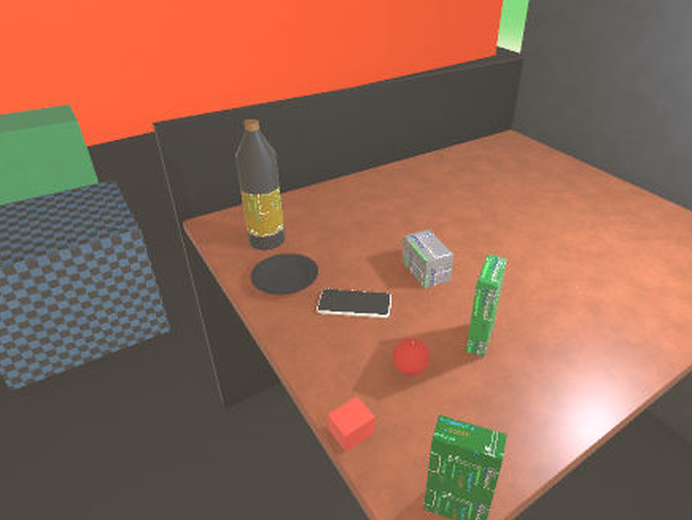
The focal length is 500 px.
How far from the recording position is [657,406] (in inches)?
65.95

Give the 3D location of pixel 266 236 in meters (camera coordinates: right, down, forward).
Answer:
(-0.186, -0.059, 1.221)

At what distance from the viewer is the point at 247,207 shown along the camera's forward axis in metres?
1.18

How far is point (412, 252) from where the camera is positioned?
112.1 centimetres

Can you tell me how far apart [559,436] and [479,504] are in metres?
0.22

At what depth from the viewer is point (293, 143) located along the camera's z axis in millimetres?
1403

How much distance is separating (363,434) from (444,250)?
1.499 ft

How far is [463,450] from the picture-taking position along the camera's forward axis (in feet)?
2.00

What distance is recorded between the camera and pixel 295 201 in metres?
1.43

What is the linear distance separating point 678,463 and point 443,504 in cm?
131.8

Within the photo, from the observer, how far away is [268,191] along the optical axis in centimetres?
115.5

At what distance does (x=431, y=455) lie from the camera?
64.2cm

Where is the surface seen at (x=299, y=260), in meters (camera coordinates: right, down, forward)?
(-0.104, -0.002, 1.189)

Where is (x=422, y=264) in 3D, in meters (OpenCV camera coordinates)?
(0.171, 0.010, 1.089)

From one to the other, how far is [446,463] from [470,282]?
1.799 ft

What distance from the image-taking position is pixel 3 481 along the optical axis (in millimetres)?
1652

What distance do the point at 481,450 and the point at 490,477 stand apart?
4.7 cm
